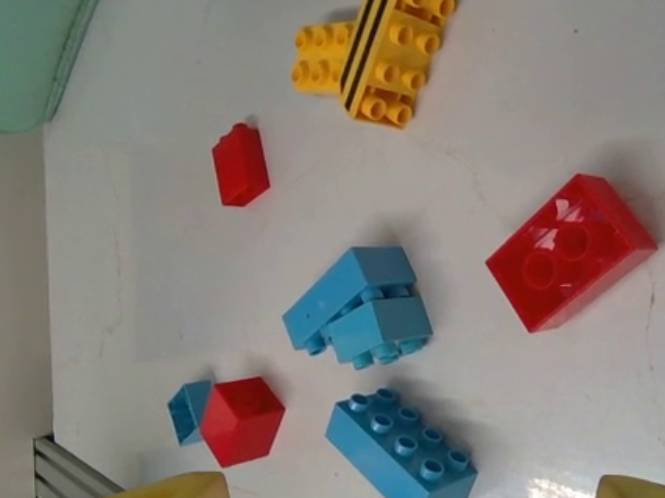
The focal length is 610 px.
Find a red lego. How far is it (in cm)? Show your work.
Location: (584, 238)
Edges: (507, 297), (625, 205)
Span in pixels = √((625 - 507)² + (297 - 205)²) = 150 px
Physical span ≈ 5.0 cm
Depth = focal length · physical span / span in pixels = 610 · 5.0 / 150 = 20.3 cm
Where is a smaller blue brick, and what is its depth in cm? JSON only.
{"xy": [186, 408], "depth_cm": 41.3}
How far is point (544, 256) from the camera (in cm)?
21.0
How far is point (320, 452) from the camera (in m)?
0.338
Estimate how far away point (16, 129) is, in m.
0.617
